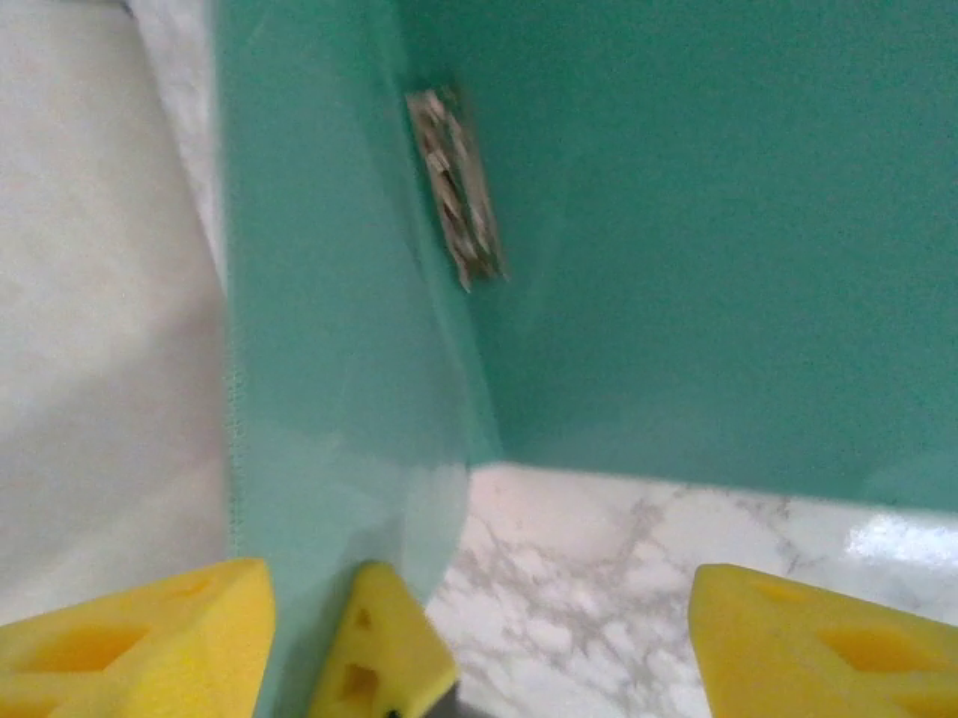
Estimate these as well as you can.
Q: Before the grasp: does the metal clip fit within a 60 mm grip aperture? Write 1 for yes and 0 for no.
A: 1
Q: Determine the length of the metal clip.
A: Best guess, 92 mm.
